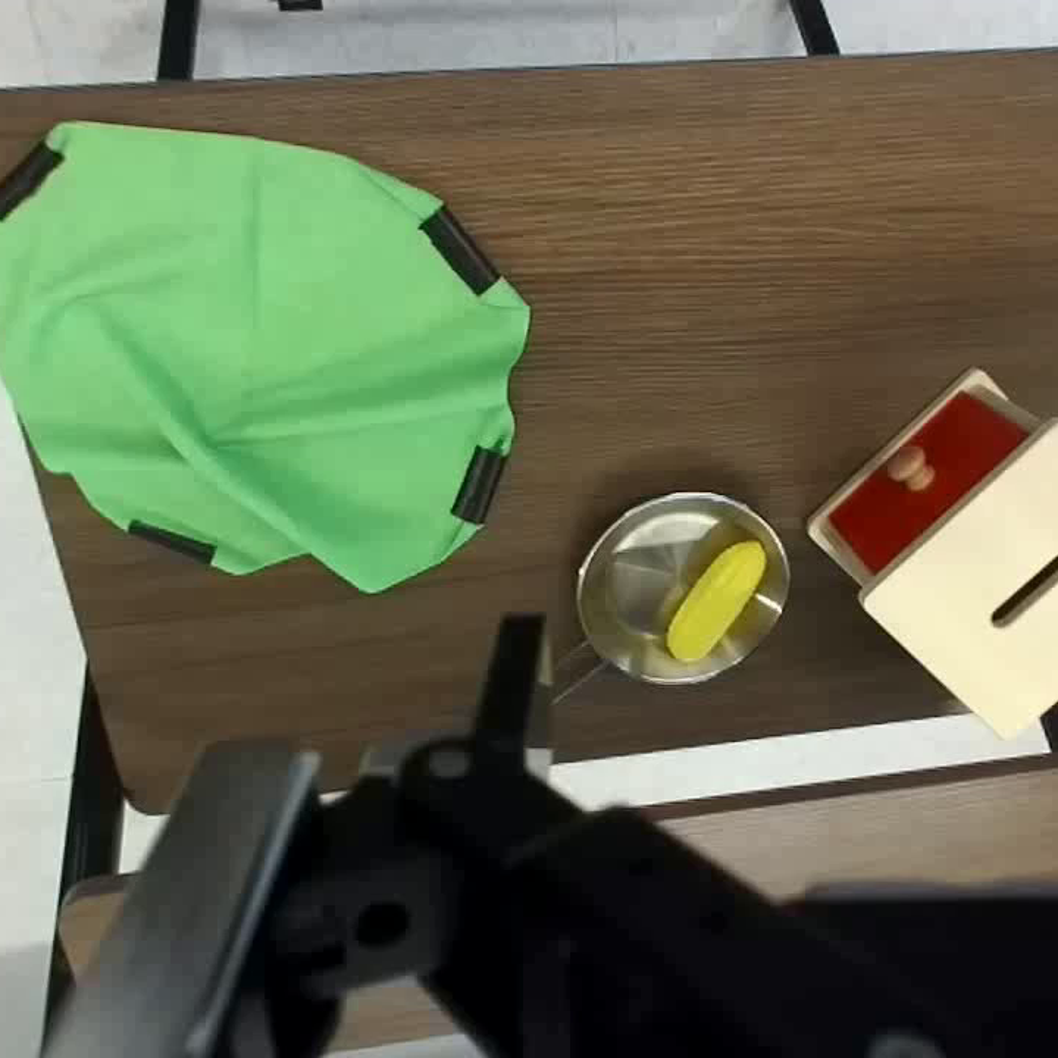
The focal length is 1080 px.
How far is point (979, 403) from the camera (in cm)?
66.8
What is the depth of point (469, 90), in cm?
56.9
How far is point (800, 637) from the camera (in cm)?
75.2
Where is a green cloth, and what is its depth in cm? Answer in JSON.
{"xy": [256, 357], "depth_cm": 60.9}
